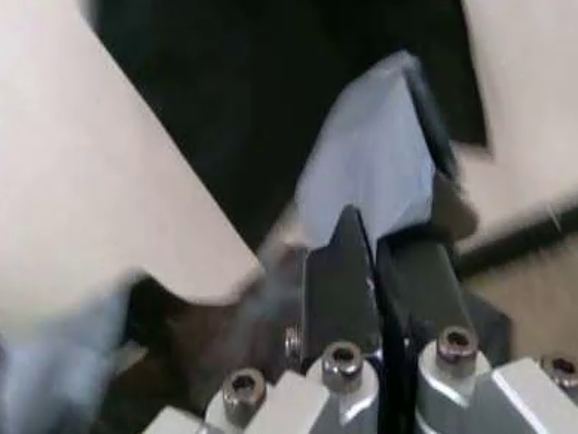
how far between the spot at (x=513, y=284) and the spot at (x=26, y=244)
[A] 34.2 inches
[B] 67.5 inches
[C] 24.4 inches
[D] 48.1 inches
C
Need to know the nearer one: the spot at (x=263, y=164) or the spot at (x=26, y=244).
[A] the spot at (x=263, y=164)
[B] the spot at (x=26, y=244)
A
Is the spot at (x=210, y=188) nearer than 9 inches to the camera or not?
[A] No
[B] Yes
A
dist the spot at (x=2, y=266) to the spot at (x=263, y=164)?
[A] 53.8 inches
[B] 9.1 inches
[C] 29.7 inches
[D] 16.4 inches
D
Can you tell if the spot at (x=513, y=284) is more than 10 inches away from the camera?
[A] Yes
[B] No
A
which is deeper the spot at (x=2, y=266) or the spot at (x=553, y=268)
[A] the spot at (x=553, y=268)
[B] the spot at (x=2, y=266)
B
